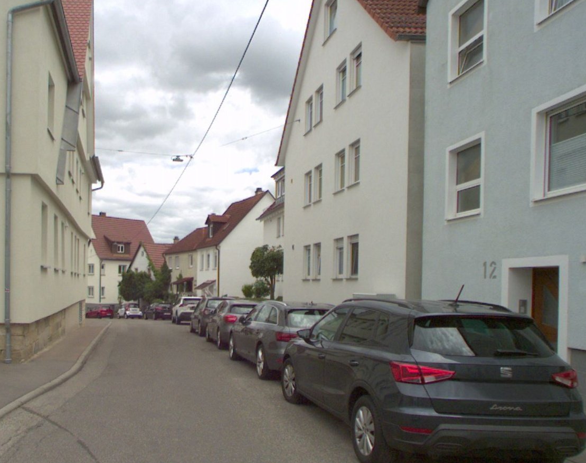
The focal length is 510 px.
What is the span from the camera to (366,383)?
195 inches

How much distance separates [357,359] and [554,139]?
6.18 metres

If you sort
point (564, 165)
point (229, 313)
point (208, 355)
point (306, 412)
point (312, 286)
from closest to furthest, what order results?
point (306, 412)
point (564, 165)
point (208, 355)
point (229, 313)
point (312, 286)

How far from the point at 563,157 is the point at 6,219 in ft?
31.4

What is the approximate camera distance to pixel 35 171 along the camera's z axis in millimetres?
9460

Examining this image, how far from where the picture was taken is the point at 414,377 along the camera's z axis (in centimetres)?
459

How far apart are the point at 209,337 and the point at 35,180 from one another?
28.0 feet

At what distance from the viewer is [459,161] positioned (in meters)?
11.9

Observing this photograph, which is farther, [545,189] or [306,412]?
[545,189]

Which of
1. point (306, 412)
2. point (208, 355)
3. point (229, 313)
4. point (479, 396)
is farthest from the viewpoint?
point (229, 313)

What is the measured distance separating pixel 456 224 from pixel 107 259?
55.7 metres

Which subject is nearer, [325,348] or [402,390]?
[402,390]

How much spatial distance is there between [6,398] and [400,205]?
10.3 metres

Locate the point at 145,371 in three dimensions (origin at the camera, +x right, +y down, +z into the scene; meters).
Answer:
(-2.86, 2.69, 9.45)

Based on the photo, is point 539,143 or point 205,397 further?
point 539,143

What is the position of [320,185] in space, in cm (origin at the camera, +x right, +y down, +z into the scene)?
(77, -160, 1988)

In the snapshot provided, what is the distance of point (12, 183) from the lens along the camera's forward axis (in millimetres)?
9374

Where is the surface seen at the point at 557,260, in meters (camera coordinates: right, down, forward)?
(3.74, 0.49, 8.99)

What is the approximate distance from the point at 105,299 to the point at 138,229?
12.8m

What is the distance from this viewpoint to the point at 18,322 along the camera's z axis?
9095mm

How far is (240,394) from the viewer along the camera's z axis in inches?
298

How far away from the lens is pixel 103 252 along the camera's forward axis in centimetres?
6108

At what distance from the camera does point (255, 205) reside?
42030mm
